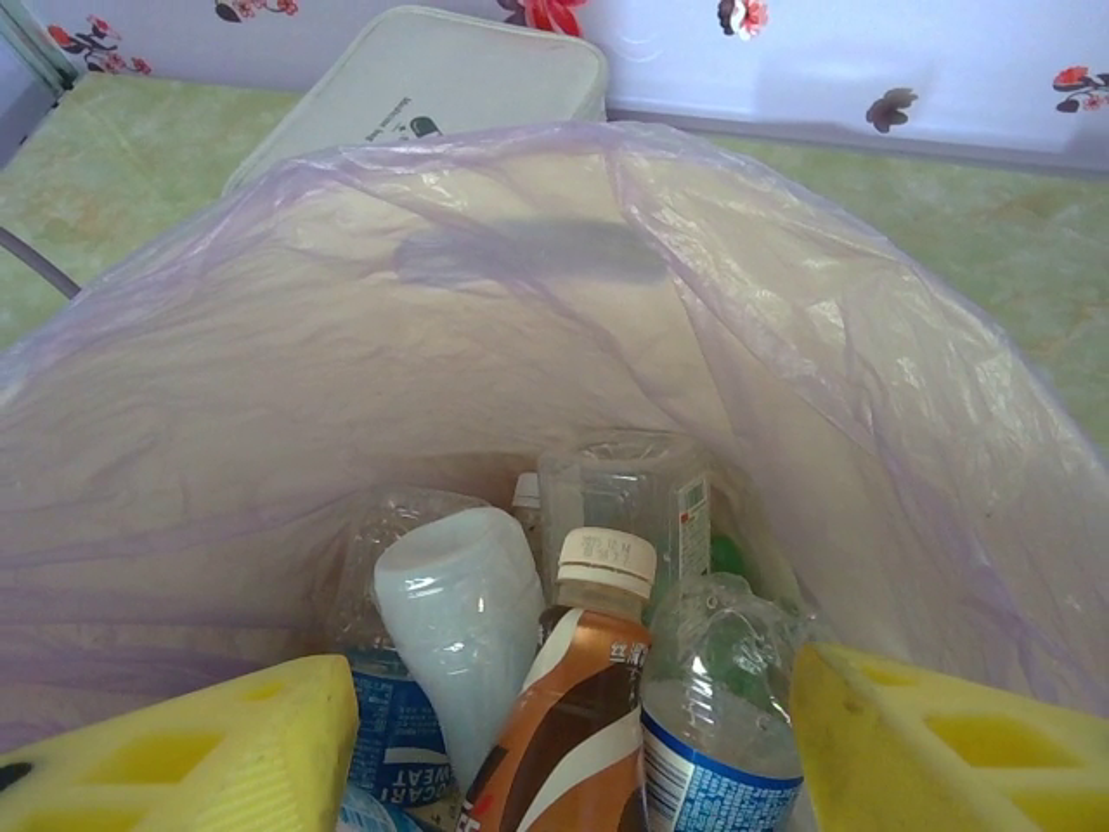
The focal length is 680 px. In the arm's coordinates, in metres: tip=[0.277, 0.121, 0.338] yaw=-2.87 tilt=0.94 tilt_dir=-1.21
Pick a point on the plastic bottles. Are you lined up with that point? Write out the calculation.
Plastic bottles: at (583, 695)
Where the gripper would land, going straight down: (623, 736)
Offset right in the picture: about -0.011 m
Offset up in the picture: about 0.011 m
Picture right, in the arm's axes = (cos(yaw), sin(yaw)) = (cos(-2.87), sin(-2.87)) = (-0.963, -0.268)
Picture up, in the arm's axes = (-sin(yaw), cos(yaw)) = (0.268, -0.963)
Move = offset right * picture right + offset up * picture up = -0.011 * (-0.963, -0.268) + 0.011 * (0.268, -0.963) = (0.014, -0.008) m
Target = tip + move = (0.277, 0.121) + (0.014, -0.008) = (0.291, 0.113) m
Distance to move = sqrt(0.014^2 + (-0.008)^2) = 0.016 m
Lined up (within 0.02 m)? 0.016 < 0.02, so yes
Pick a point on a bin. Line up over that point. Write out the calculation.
Bin: at (869, 399)
Where the gripper would land, going straight down: (623, 736)
Offset right in the picture: about 0.070 m
Offset up in the picture: about 0.073 m
Picture right, in the arm's axes = (cos(yaw), sin(yaw)) = (cos(-2.87), sin(-2.87)) = (-0.963, -0.268)
Picture up, in the arm's axes = (-sin(yaw), cos(yaw)) = (0.268, -0.963)
Move = offset right * picture right + offset up * picture up = 0.070 * (-0.963, -0.268) + 0.073 * (0.268, -0.963) = (-0.048, -0.089) m
Target = tip + move = (0.277, 0.121) + (-0.048, -0.089) = (0.229, 0.032) m
Distance to move = sqrt((-0.048)^2 + (-0.089)^2) = 0.101 m
Lined up before the move (within 0.02 m)? 0.101 >= 0.02, so no
